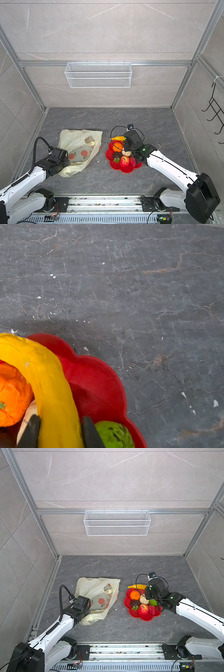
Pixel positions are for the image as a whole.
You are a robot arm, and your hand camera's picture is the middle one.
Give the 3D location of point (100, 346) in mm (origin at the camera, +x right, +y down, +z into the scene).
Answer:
(-22, 16, 278)

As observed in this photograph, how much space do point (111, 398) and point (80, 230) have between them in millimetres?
339

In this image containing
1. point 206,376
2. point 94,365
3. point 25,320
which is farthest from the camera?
point 206,376

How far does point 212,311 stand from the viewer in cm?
37.4

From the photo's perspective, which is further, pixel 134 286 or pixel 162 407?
pixel 134 286

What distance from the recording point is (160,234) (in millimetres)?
416

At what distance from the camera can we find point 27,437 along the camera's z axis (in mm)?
64

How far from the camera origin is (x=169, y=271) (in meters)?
0.38

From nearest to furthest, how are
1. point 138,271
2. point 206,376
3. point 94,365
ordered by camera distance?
point 94,365 < point 206,376 < point 138,271

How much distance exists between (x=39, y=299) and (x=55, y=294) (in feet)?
0.11

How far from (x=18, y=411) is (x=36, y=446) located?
0.407ft

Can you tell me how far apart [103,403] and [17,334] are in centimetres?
16.6

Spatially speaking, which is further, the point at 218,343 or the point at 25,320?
the point at 218,343

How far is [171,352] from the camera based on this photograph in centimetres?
31.5

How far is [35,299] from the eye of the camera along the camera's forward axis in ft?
0.88

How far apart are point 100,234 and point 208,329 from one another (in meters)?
0.28

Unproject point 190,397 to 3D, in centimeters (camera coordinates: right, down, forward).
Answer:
(11.2, 8.8, 29.7)

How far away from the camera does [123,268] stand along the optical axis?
351 mm

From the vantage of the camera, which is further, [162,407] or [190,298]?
[190,298]

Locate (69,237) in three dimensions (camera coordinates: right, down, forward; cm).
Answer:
(-9.3, -20.4, 34.0)

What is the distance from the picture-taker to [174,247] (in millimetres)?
413

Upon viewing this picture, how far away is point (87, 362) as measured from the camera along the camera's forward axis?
0.711 ft

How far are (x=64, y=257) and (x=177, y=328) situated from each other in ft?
0.82
